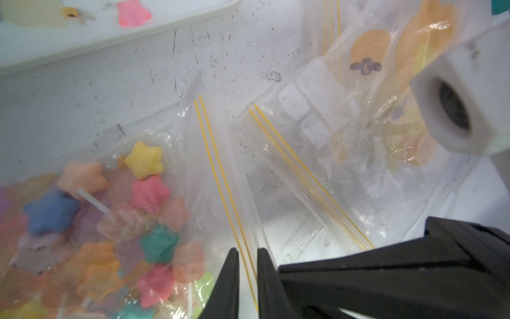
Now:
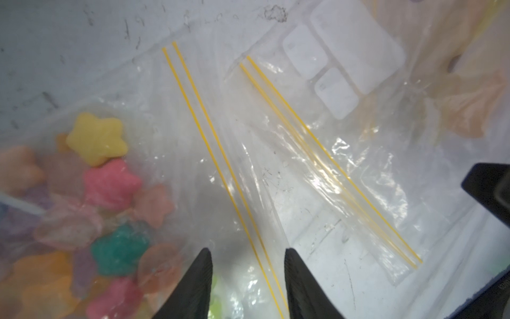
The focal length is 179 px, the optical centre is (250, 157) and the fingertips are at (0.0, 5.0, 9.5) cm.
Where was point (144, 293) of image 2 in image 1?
[175, 281]
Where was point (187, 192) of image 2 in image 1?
[200, 203]
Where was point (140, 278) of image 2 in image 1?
[173, 269]
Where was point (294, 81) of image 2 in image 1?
[286, 122]
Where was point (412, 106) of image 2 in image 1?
[365, 142]
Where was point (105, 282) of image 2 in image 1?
[147, 268]
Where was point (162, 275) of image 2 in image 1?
[185, 268]
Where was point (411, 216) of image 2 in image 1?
[376, 224]
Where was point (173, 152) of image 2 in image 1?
[192, 173]
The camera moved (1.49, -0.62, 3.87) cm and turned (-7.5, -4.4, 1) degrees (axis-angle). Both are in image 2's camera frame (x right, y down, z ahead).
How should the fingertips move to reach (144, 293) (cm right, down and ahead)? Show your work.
Same point in image 1: (175, 281)
Lens distortion: small
Without the rotation = (175, 281) rotated by (7.5, 4.4, -1) degrees = (197, 247)
Shift in x = 197 - 144 = 53 px
Pixels from centre = 197 - 250 = -53 px
Depth = (focal length * move right - pixels from centre * move ahead) / shift = (179 * 1.49 - (-53) * 3.87) / 53 = (266.71 - (-205.11)) / 53 = 471.82 / 53 = 8.9 cm
Right of the camera ~ -5.3 cm
Down from the camera ~ 6.4 cm
Offset = (right, down, depth) - fingertips = (-5.3, 6.4, 8.9) - (0.0, 5.0, 9.5) = (-5.3, 1.4, -0.6) cm
Would closing now pinch that exact spot? no
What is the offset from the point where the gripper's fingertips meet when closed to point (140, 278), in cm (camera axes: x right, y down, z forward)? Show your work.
Same point in image 1: (173, 269)
Lens distortion: small
Without the rotation = (173, 269) rotated by (7.5, 4.4, -1) degrees = (195, 237)
Shift in x = 195 - 140 = 55 px
Pixels from centre = 195 - 250 = -55 px
Depth = (focal length * move right - pixels from centre * move ahead) / shift = (179 * 1.49 - (-55) * 3.87) / 55 = (266.71 - (-212.85)) / 55 = 479.56 / 55 = 8.7 cm
Right of the camera ~ -5.4 cm
Down from the camera ~ 5.5 cm
Offset = (right, down, depth) - fingertips = (-5.4, 5.5, 8.7) - (0.0, 5.0, 9.5) = (-5.4, 0.5, -0.8) cm
Would closing now pinch that exact spot? no
